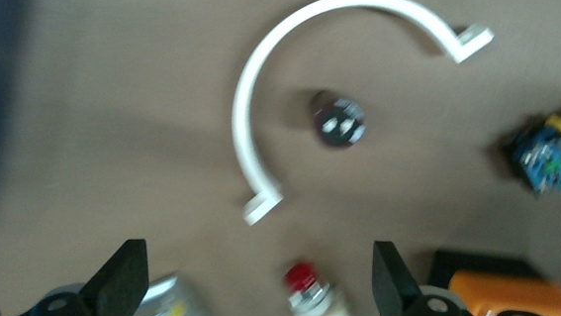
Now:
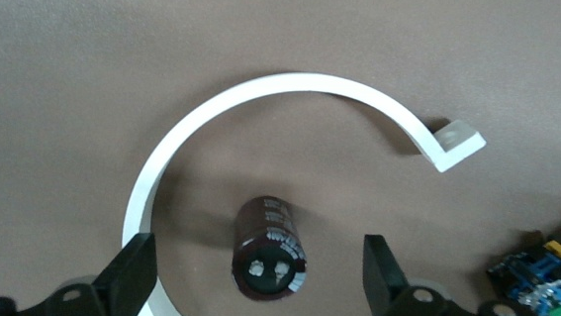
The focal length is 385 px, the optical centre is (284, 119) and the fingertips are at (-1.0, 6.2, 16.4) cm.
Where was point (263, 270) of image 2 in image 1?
[333, 126]
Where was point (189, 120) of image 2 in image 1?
[277, 30]
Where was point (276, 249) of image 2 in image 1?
[341, 112]
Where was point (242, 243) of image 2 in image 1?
[317, 112]
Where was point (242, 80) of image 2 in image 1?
[310, 3]
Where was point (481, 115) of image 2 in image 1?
[493, 20]
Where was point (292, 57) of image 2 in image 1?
out of view
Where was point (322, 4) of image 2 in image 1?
out of view
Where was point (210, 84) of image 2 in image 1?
[286, 8]
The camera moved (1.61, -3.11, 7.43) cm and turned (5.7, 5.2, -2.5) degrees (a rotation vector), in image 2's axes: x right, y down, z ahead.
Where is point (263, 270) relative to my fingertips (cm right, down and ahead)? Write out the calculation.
Same point in image 1: (333, 126)
Lens distortion: small
Without the rotation = (333, 126) rotated by (-5.7, -5.2, 2.5) degrees = (297, 166)
Parallax in y = 166 - 270 = -104 px
Pixels from centre = 166 - 119 = 47 px
Depth = (focal length * move down - pixels from centre * move ahead) / parallax = (385 * (-3.11) - 47 * 7.43) / (-104) = (-1197.35 - 349.21) / (-104) = -1546.56 / (-104) = 14.9 cm
Right of the camera = (x - centre x) * depth / focal length = (263 - 284) * 14.9 / 385 = -0.8 cm
Down from the camera = (y - centre y) * depth / focal length = (270 - 119) * 14.9 / 385 = 5.8 cm
Offset = (right, down, depth) - fingertips = (-0.8, 5.8, 14.9) - (-1.0, 6.2, 16.4) = (0.2, -0.4, -1.5) cm
Between the fingers? yes
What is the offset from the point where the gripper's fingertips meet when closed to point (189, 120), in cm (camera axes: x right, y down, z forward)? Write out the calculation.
Same point in image 1: (277, 30)
Lens distortion: small
Without the rotation = (277, 30) rotated by (-5.7, -5.2, 2.5) degrees = (245, 68)
Parallax in x = 245 - 189 = 56 px
Pixels from centre = 245 - 284 = -39 px
Depth = (focal length * move right - pixels from centre * move ahead) / parallax = (385 * 1.61 - (-39) * 7.43) / 56 = (619.85 - (-289.77)) / 56 = 909.62 / 56 = 16.2 cm
Right of the camera = (x - centre x) * depth / focal length = (189 - 284) * 16.2 / 385 = -4.0 cm
Down from the camera = (y - centre y) * depth / focal length = (120 - 119) * 16.2 / 385 = 0.0 cm
Offset = (right, down, depth) - fingertips = (-4.0, 0.0, 16.2) - (-1.0, 6.2, 16.4) = (-3.0, -6.2, -0.2) cm
Between the fingers? no
